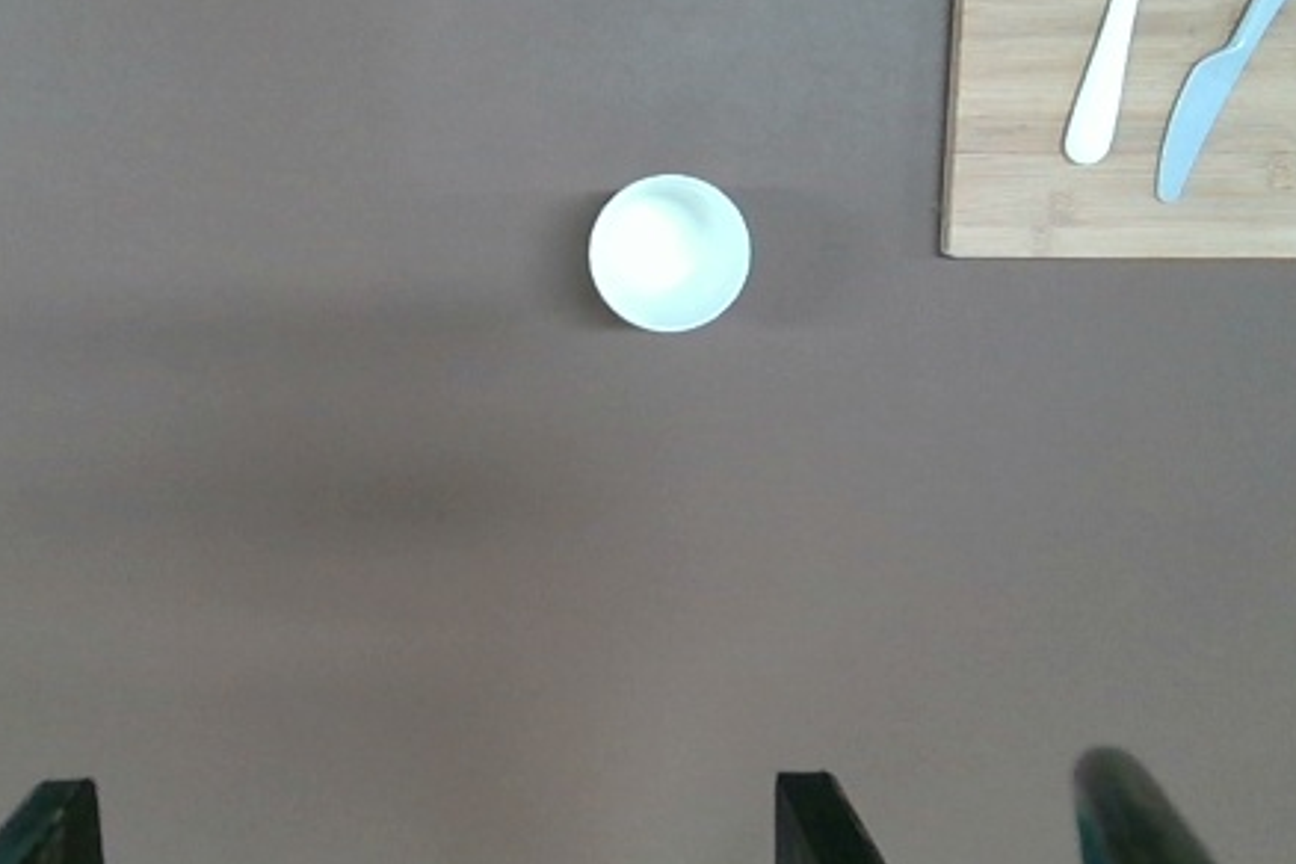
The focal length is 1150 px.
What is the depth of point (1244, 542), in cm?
64.1
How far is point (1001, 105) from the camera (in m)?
0.59
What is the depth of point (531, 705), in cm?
69.4
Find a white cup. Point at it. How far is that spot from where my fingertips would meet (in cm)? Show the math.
Where the fingertips would meet: pixel (436, 791), depth ~ 16.4 cm
White cup: pixel (667, 238), depth ~ 59.8 cm
Forward = object depth - fingertip depth = 59.8 - 16.4 = 43.4 cm
Right of the fingertips ~ 9.2 cm
Down from the fingertips ~ -13.1 cm
Distance = sqrt(forward**2 + right**2 + down**2) = sqrt(43.4**2 + 9.2**2 + (-13.1)**2) = 46.3 cm
